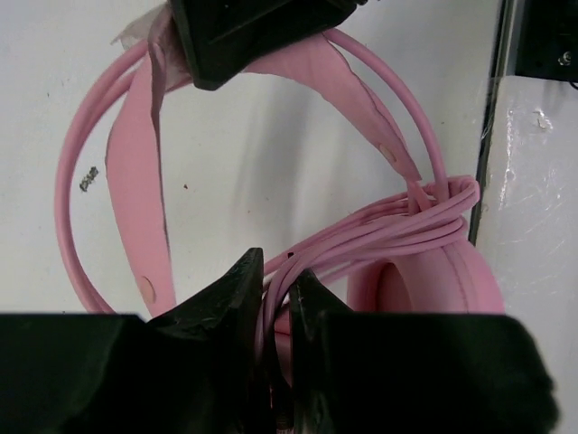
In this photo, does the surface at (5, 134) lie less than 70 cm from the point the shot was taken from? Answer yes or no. Yes.
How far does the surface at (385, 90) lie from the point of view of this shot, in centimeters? The surface at (385, 90) sits about 34.5 cm away.
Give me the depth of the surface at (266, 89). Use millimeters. Its depth is about 361 mm.
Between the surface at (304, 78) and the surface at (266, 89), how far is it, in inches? roughly 8.2 in
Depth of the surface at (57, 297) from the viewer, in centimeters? About 36.4 cm from the camera.
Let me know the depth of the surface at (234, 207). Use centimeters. 35.3 cm from the camera.
